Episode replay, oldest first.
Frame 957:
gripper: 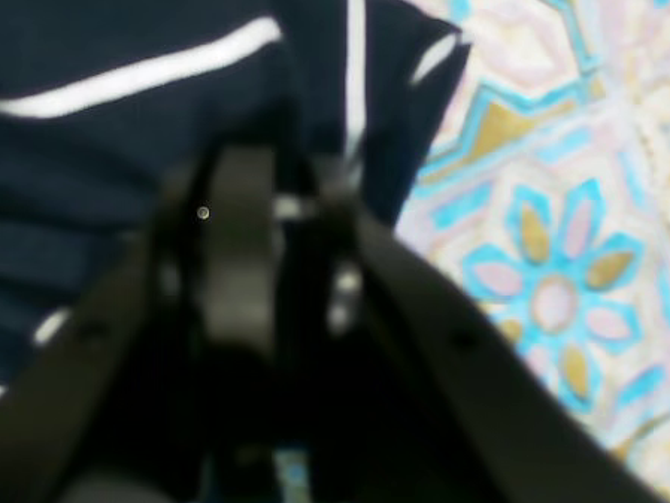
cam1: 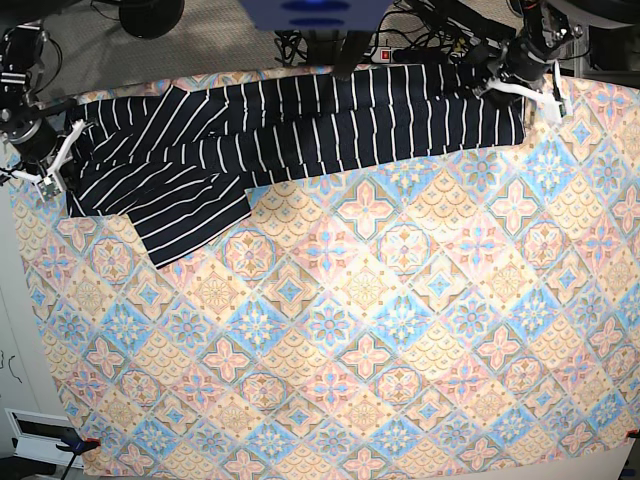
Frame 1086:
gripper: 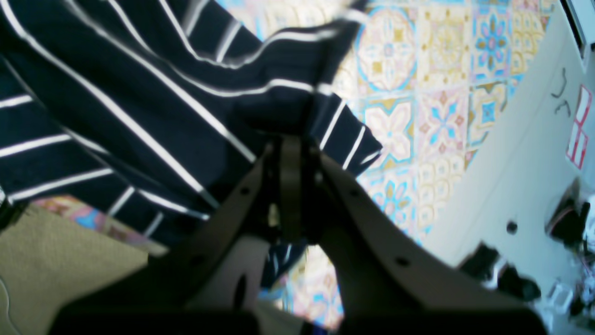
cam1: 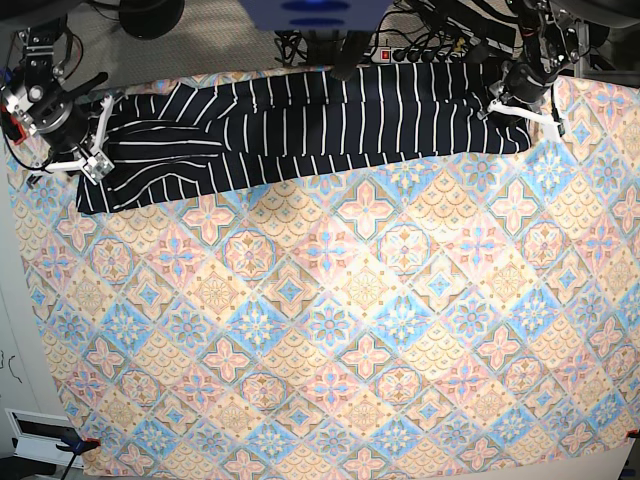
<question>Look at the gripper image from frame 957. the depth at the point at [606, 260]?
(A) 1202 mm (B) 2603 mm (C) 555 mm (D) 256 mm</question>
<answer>(D) 256 mm</answer>
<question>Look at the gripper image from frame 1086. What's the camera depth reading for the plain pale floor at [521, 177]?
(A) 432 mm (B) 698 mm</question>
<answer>(A) 432 mm</answer>
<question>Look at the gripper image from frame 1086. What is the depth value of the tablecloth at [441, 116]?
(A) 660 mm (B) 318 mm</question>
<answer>(B) 318 mm</answer>
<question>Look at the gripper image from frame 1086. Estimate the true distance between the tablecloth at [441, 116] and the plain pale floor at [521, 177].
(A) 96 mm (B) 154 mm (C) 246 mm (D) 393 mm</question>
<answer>(C) 246 mm</answer>
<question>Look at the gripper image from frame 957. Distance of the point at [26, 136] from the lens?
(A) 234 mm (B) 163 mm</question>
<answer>(B) 163 mm</answer>
